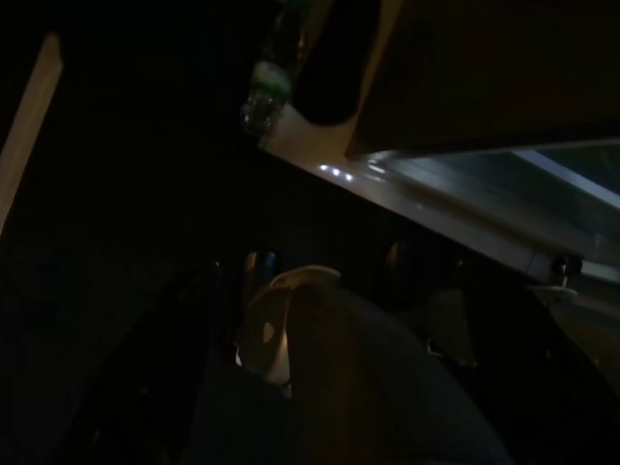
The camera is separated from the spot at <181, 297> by 0.084 meters.
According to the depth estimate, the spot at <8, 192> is 0.495 meters from the camera.
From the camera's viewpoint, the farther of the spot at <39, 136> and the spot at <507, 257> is the spot at <507, 257>.
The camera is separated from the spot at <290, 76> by 0.510 meters.
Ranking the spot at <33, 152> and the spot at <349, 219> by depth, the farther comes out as the spot at <349, 219>.
